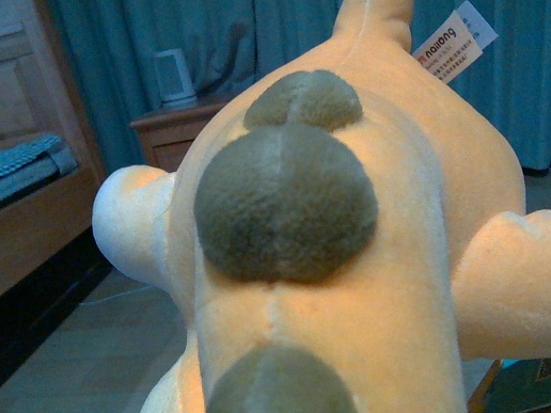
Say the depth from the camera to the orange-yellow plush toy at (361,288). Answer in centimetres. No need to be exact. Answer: Estimated at 6 cm.
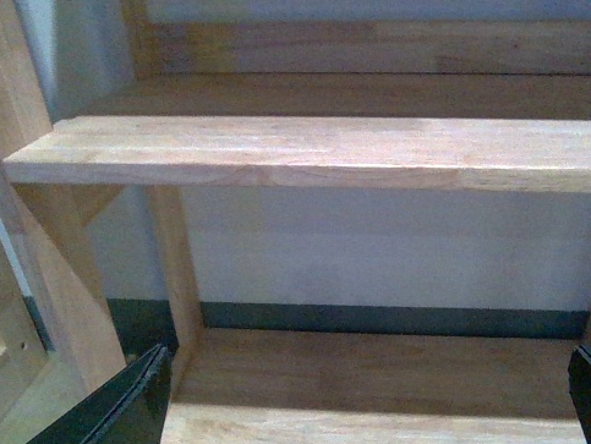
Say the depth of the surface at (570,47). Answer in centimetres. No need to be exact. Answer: Estimated at 52 cm.
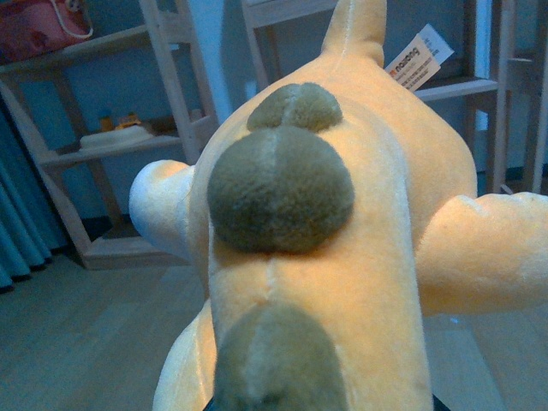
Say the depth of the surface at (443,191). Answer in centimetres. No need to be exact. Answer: Estimated at 12 cm.
